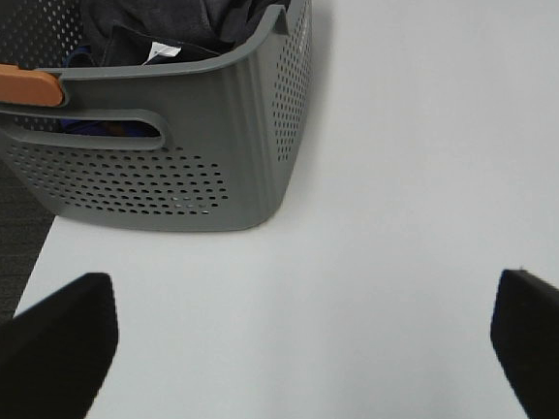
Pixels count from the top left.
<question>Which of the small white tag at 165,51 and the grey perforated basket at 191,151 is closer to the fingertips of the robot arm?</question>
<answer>The grey perforated basket.</answer>
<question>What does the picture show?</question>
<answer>A grey perforated plastic basket holding dark fabric sits on a white surface, with two dark gripper fingers at the lower edges.</answer>
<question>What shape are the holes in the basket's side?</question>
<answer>Small and round or oval</answer>
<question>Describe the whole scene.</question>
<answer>A grey plastic basket with an orange handle piece stands at the upper left of a plain white surface, filled with dark fabric that has a small white tag. The rest of the surface is empty. Two dark, blurry gripper fingers reach in from the lower left and lower right.</answer>
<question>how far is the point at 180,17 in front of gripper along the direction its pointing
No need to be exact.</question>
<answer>Roughly 36 centimeters.</answer>
